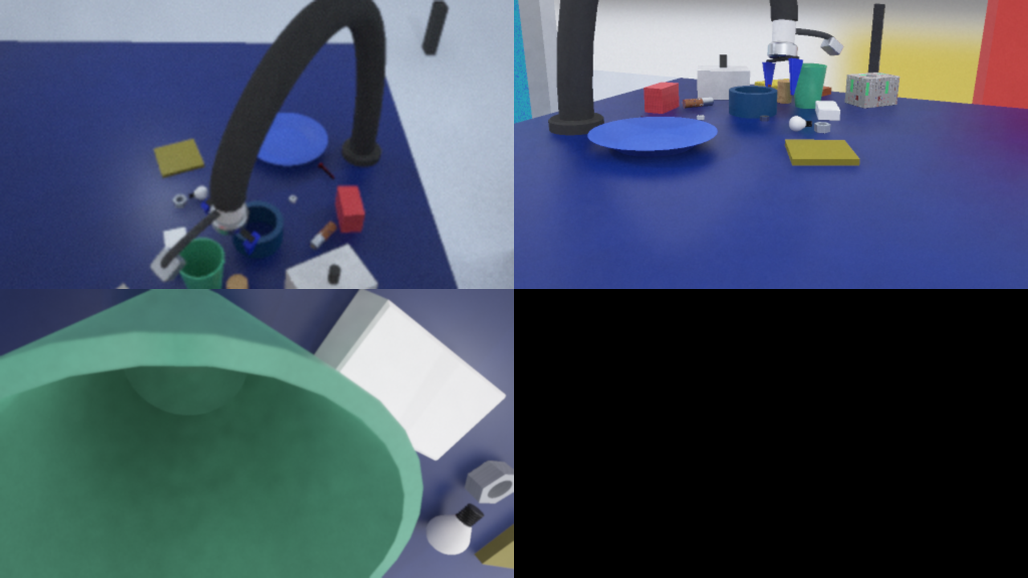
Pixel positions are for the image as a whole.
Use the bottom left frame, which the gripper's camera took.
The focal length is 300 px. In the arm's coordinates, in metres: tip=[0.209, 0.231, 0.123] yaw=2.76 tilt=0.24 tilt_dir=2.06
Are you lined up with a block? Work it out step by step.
Block: pixel (408, 373)
Spot straight below the gripper: (250, 499)
Offset right in the image: about 0.062 m
Offset up in the image: about 0.084 m
Image right, in the arm's axes = (cos(yaw), sin(yaw)) = (cos(2.76), sin(2.76)) = (-0.928, 0.372)
Image up, in the arm's axes = (-sin(yaw), cos(yaw)) = (-0.372, -0.928)
Move = offset right * image right + offset up * image up = 0.062 * (-0.928, 0.372) + 0.084 * (-0.372, -0.928) = (-0.089, -0.055) m
New position = tip + move = (0.209, 0.231) + (-0.089, -0.055) = (0.120, 0.176) m
Distance to move = sqrt((-0.089)^2 + (-0.055)^2) = 0.105 m
Lined up (within 0.02 m)? 0.105 >= 0.02, so no
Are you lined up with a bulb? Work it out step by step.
Bulb: pixel (453, 530)
Spot straight below the gripper: (250, 499)
Offset right in the image: about 0.138 m
Offset up in the image: about -0.043 m
Image right, in the arm's axes = (cos(yaw), sin(yaw)) = (cos(2.76), sin(2.76)) = (-0.928, 0.372)
Image up, in the arm's axes = (-sin(yaw), cos(yaw)) = (-0.372, -0.928)
Move = offset right * image right + offset up * image up = 0.138 * (-0.928, 0.372) + (-0.043) * (-0.372, -0.928) = (-0.112, 0.091) m
New position = tip + move = (0.209, 0.231) + (-0.112, 0.091) = (0.097, 0.322) m
Distance to move = sqrt((-0.112)^2 + 0.091^2) = 0.144 m
Lined up (within 0.02 m)? 0.144 >= 0.02, so no
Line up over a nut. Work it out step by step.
Nut: pixel (489, 478)
Spot straight below the gripper: (250, 499)
Offset right in the image: about 0.153 m
Offset up in the image: about -0.003 m
Image right, in the arm's axes = (cos(yaw), sin(yaw)) = (cos(2.76), sin(2.76)) = (-0.928, 0.372)
Image up, in the arm's axes = (-sin(yaw), cos(yaw)) = (-0.372, -0.928)
Move = offset right * image right + offset up * image up = 0.153 * (-0.928, 0.372) + (-0.003) * (-0.372, -0.928) = (-0.141, 0.060) m
New position = tip + move = (0.209, 0.231) + (-0.141, 0.060) = (0.068, 0.291) m
Distance to move = sqrt((-0.141)^2 + 0.060^2) = 0.153 m
Lined up before moving (within 0.02 m)? 0.153 >= 0.02, so no
